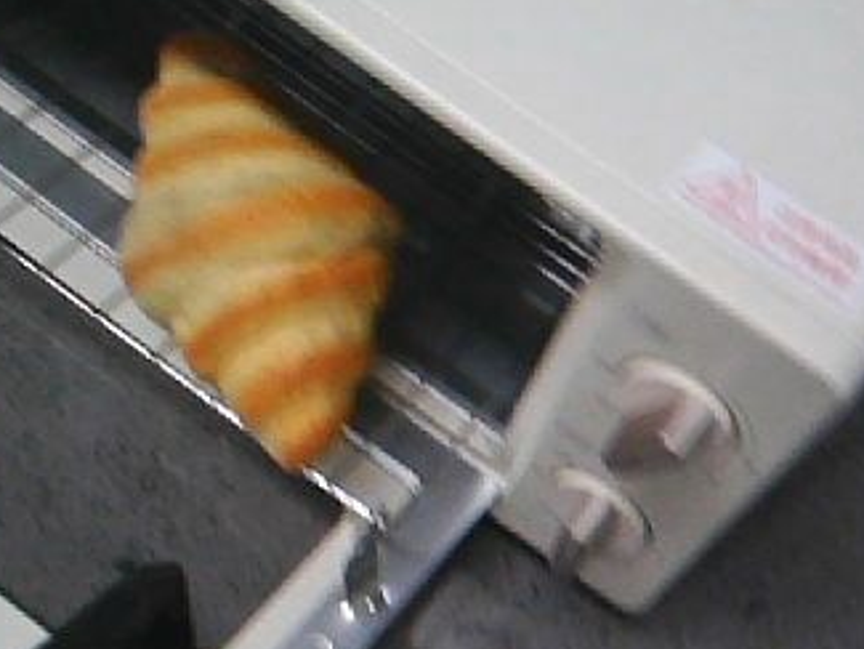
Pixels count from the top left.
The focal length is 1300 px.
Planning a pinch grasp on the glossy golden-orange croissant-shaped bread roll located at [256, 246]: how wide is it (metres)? 0.069 metres
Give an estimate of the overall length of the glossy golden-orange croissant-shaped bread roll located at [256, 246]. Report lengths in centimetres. 10.3 centimetres
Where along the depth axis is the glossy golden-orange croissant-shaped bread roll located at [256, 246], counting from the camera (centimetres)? 36.9 centimetres
